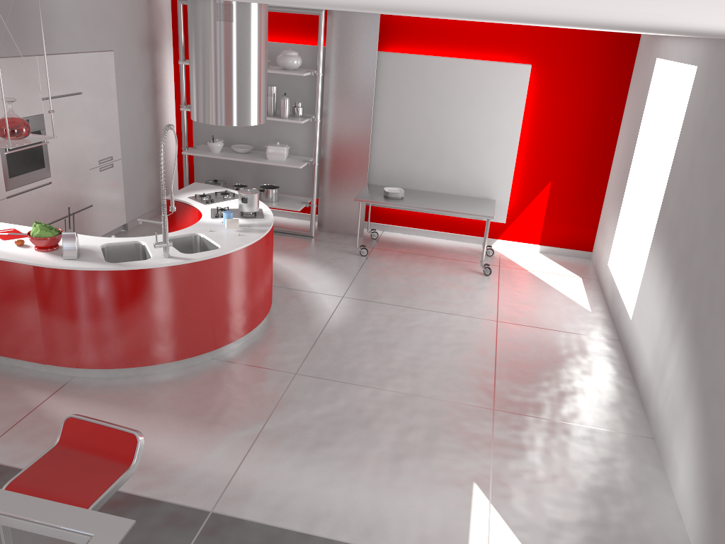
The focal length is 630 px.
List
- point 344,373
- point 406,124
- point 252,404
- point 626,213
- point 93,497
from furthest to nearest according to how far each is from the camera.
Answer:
point 406,124
point 626,213
point 344,373
point 252,404
point 93,497

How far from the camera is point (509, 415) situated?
450cm

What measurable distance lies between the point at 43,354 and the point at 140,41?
13.9 feet

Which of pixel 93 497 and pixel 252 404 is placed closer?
pixel 93 497

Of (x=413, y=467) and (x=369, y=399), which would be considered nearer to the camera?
(x=413, y=467)

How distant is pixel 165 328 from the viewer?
14.9 feet

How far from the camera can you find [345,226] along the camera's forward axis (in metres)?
7.87

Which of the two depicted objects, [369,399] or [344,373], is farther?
[344,373]

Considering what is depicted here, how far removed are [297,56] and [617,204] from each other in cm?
384

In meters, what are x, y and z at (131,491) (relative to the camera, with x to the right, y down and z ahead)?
(-1.30, 1.24, 3.54)

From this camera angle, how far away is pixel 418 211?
7.68m

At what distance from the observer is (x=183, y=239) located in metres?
4.95

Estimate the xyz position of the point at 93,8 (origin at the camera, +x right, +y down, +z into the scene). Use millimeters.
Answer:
(-2698, -2641, 6304)

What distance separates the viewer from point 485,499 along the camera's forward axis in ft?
12.1

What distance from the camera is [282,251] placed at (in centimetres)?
723

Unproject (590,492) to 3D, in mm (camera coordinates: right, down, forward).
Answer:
(1384, 1337, 3807)

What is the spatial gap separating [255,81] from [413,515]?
3.55 meters

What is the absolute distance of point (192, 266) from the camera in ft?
14.7

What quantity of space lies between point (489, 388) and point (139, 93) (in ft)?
17.4

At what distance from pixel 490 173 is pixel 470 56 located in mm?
1350

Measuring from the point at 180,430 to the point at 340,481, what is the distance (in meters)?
1.12

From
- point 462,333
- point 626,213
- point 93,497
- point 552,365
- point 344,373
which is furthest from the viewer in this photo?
point 626,213

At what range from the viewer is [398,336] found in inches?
217
